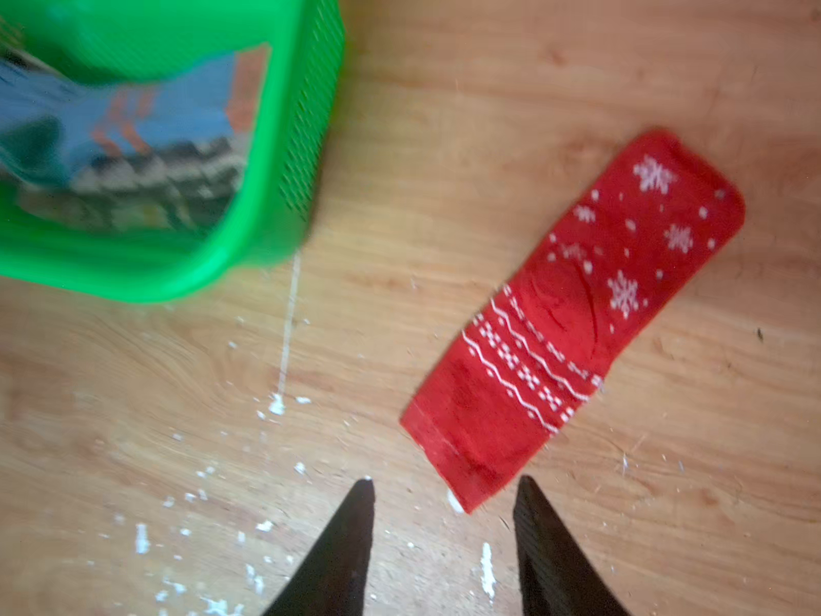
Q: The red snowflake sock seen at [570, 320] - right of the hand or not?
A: Yep.
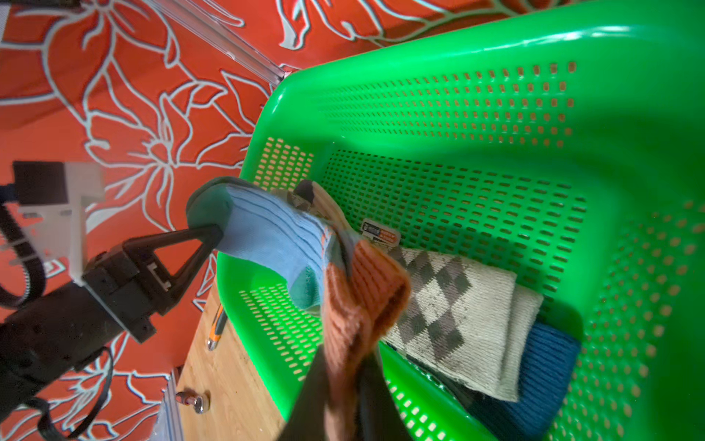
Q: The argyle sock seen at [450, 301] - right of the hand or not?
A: Yep.
